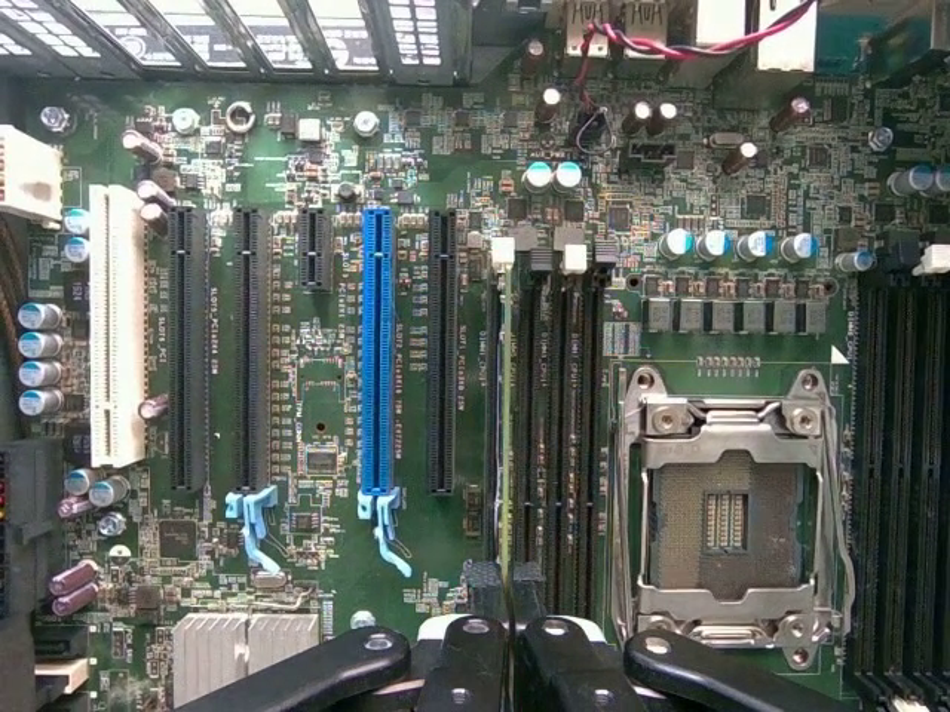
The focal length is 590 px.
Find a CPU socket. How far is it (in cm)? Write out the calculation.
Location: (735, 511)
Endpoints: (730, 646), (735, 398)
Apparent size = √((735 - 730)² + (646 - 398)²) = 248 px
Actual size ≈ 8.4 cm
Distance = focal length × actual size / apparent size = 590 × 8.4 / 248 = 20.0 cm
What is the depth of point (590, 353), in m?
0.193
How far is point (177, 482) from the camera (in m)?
0.183
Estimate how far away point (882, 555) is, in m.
0.198
